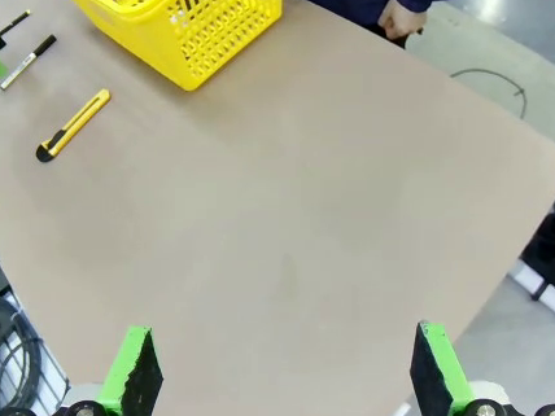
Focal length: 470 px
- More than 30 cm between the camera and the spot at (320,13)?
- Yes.
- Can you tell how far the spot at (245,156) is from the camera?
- 57.3 cm.
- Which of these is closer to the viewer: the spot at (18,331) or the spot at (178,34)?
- The spot at (178,34).
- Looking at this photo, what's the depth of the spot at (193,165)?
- 58.1 cm.
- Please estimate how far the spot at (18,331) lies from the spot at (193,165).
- 41.5 cm.
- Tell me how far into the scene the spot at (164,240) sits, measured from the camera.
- 54.3 cm.
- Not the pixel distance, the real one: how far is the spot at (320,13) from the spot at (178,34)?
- 24.6 cm.
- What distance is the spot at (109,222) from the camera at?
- 56.9 cm.
